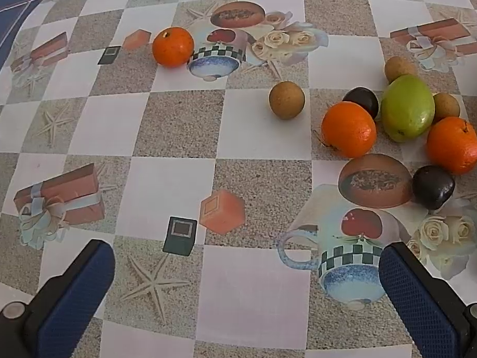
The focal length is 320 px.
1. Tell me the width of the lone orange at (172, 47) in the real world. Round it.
It measures about 4 centimetres.
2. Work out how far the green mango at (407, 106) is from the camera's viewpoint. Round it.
Looks like 19 centimetres.
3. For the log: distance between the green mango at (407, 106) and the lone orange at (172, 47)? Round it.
It comes to 19 centimetres.
